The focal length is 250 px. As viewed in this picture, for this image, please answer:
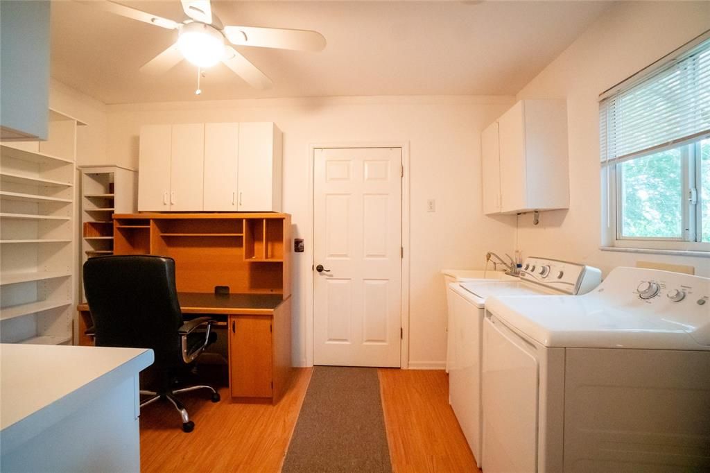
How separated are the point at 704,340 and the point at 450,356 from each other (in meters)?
1.20

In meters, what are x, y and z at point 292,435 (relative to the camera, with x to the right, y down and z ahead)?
(-0.39, 1.25, 1.55)

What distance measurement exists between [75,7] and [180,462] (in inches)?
103

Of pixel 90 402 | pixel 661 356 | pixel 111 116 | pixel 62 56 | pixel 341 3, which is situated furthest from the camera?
pixel 111 116

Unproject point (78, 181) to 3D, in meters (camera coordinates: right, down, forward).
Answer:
(-2.48, -0.49, 2.22)

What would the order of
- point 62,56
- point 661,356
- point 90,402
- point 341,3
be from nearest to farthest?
point 90,402, point 661,356, point 341,3, point 62,56

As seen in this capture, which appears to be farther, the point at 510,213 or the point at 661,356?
the point at 510,213

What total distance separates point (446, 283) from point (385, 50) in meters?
1.86

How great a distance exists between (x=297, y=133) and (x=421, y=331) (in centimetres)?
221

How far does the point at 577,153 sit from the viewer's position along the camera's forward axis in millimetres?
1611

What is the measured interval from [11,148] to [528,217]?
12.6 feet

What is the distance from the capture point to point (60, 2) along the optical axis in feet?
4.51

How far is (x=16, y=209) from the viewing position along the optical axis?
185cm

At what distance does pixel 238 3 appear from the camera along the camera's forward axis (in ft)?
4.53

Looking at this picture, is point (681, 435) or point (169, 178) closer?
point (681, 435)

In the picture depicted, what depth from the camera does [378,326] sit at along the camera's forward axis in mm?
2338

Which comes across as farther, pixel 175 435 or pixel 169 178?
pixel 169 178

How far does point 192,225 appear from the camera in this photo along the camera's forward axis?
234cm

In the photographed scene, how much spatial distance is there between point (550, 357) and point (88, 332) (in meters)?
2.70

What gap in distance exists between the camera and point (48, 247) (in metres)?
2.00

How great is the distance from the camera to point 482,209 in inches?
91.2

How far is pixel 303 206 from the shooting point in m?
2.37

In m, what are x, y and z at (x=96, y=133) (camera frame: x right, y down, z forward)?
(-2.48, -0.99, 2.38)
